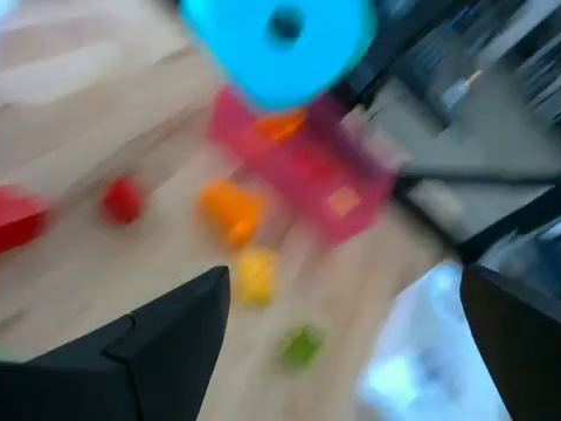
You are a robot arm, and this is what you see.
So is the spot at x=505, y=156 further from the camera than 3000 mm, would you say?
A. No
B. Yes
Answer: B.
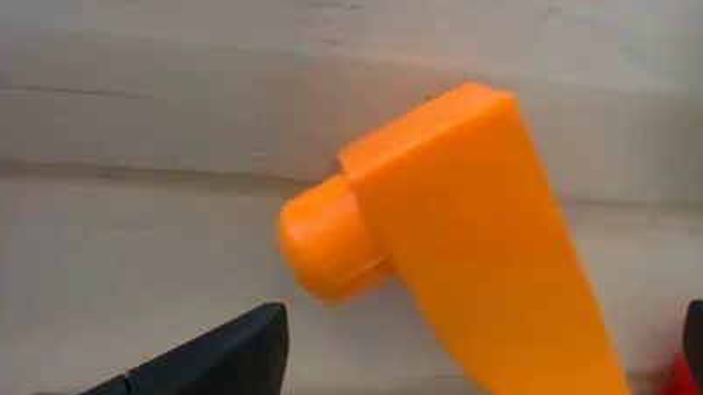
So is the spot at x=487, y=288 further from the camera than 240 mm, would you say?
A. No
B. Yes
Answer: A.
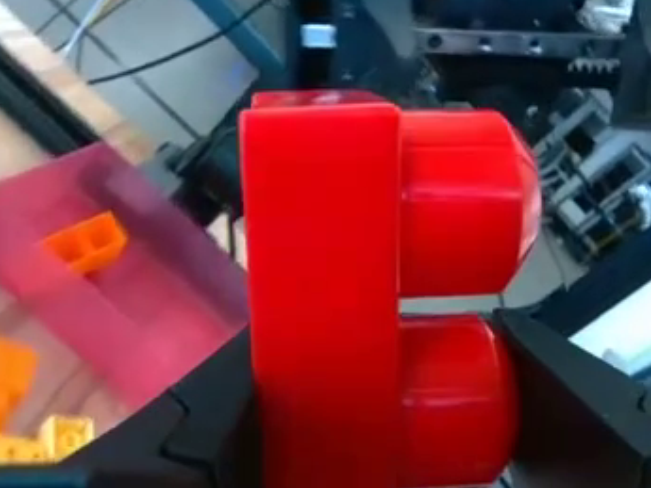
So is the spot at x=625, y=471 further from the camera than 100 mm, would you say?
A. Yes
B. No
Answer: B.
